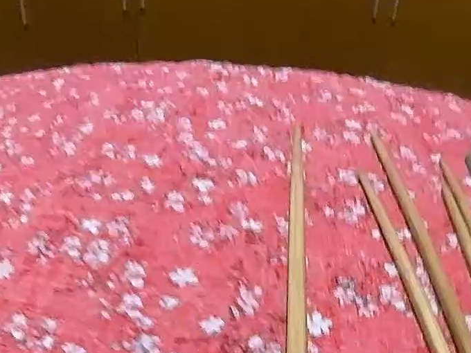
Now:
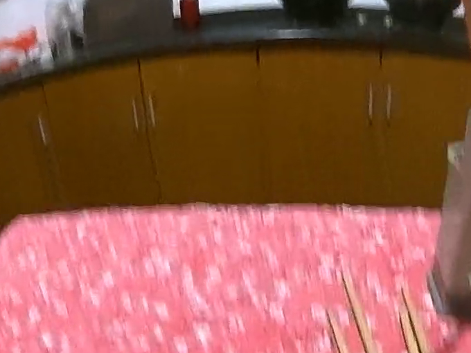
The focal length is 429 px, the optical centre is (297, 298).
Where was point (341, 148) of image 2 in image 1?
[340, 44]
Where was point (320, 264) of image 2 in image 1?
[345, 126]
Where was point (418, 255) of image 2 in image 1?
[454, 136]
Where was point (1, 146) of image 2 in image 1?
out of view
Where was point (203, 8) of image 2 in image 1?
out of view
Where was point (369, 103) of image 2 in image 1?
[375, 3]
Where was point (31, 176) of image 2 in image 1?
[7, 58]
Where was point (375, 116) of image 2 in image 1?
[379, 16]
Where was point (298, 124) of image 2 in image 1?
[297, 14]
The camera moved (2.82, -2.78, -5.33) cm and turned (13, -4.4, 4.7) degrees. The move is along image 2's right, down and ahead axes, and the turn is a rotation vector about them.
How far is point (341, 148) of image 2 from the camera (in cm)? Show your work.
Match in image 1: (340, 44)
Lens distortion: too large to triangulate
Depth ≈ 132.8 cm
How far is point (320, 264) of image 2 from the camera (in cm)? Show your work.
Match in image 1: (345, 126)
Lens distortion: too large to triangulate
Depth ≈ 33.6 cm
